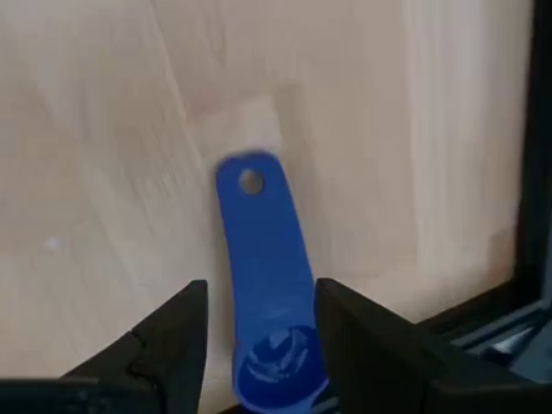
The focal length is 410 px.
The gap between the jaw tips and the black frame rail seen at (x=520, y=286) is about 8 inches.
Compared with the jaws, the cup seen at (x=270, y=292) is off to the right.
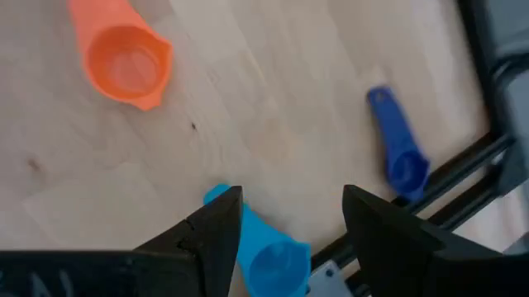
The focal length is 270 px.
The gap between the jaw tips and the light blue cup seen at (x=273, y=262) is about 8 inches.
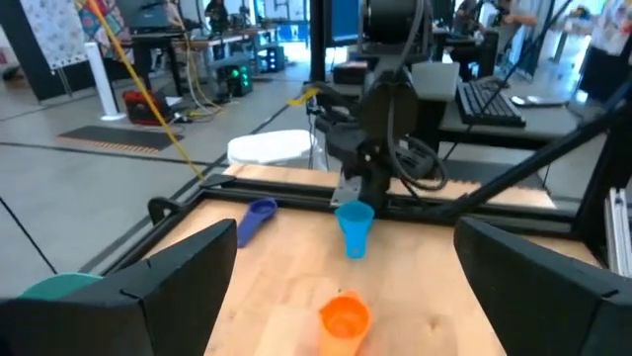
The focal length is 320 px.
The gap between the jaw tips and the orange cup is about 13 inches.
